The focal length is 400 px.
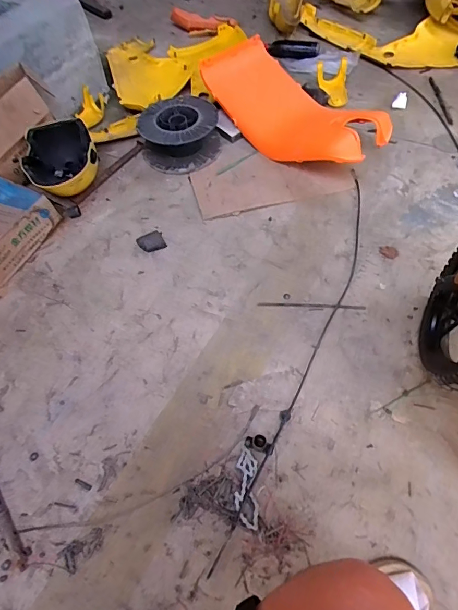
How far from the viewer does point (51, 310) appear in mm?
1067

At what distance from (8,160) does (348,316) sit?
116.1 cm

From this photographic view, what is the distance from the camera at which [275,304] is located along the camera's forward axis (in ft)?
3.497

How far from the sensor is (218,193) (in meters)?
1.302

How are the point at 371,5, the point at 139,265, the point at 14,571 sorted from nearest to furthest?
1. the point at 14,571
2. the point at 139,265
3. the point at 371,5

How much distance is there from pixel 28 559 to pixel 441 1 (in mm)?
2442

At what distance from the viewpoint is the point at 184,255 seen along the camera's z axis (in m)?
1.161

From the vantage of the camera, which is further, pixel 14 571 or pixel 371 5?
pixel 371 5

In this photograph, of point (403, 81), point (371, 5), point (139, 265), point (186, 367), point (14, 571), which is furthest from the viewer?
point (371, 5)

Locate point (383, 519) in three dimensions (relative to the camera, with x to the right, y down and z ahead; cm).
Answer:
(30.5, 42.4, 79.2)

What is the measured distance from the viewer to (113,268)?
1.153m

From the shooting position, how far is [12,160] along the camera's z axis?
1.305 meters

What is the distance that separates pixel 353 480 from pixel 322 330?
0.356 meters

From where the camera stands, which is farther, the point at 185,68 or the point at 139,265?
the point at 185,68

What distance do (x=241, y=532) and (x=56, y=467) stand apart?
40.9cm

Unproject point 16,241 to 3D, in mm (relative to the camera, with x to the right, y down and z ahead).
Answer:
(-603, -180, 1137)

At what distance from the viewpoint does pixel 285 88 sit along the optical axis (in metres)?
1.497

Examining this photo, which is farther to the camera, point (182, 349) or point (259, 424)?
point (182, 349)

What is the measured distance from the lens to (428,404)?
91.6 cm

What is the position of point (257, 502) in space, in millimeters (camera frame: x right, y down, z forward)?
(57, 396, 802)

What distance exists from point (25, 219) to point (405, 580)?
1246 mm

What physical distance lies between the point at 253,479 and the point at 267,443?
2.99 inches

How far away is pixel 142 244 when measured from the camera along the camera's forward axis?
3.892 ft
